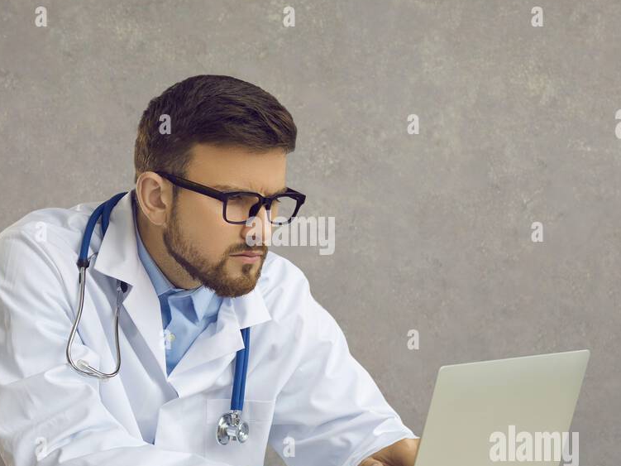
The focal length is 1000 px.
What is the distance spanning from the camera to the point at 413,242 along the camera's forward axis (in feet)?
10.9

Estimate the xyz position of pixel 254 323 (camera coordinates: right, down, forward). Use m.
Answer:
(-0.11, 0.17, 1.87)

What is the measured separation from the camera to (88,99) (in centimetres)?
326

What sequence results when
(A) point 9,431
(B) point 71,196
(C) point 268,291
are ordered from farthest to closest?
1. (B) point 71,196
2. (C) point 268,291
3. (A) point 9,431

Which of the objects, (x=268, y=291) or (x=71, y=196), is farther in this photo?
(x=71, y=196)

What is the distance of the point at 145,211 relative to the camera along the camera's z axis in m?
1.86

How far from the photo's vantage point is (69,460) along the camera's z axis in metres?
1.44

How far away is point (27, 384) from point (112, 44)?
1.96 meters

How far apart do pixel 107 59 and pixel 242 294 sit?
1679 millimetres

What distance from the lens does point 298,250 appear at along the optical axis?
332cm

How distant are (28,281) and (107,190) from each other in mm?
1629

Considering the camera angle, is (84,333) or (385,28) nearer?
(84,333)

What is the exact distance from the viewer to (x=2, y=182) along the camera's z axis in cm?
323

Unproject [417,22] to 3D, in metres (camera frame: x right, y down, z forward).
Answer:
(0.35, -0.69, 3.33)

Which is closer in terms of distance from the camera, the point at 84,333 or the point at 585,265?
the point at 84,333

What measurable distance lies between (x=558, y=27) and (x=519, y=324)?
3.25 ft

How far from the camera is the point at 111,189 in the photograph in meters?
3.26

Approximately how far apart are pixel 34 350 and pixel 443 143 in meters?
2.02

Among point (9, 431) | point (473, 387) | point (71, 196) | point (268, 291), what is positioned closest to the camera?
point (473, 387)

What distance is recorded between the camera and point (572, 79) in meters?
3.35

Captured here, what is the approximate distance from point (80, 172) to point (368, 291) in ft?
3.35

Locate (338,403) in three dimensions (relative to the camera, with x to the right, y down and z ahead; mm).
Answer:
(53, 324, 1891)

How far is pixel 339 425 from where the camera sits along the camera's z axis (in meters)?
1.87
